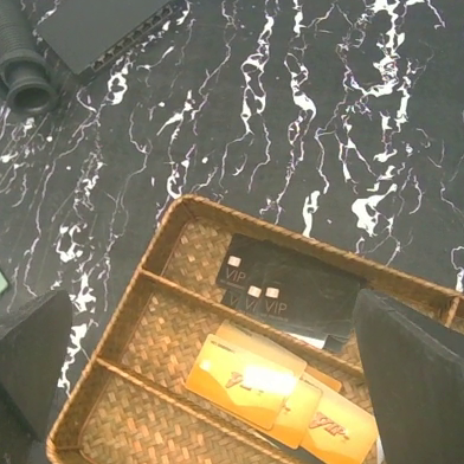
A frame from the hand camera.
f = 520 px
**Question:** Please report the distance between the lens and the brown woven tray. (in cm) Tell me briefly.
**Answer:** Approximately 45.6 cm.

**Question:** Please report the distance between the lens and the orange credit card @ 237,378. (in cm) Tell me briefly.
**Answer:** Approximately 45.7 cm.

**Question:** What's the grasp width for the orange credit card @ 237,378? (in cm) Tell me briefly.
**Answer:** Approximately 5.3 cm.

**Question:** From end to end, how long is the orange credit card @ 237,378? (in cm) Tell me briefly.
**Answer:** Best guess, 8.6 cm.

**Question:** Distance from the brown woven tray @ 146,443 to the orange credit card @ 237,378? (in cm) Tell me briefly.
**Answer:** Close to 10.0 cm.

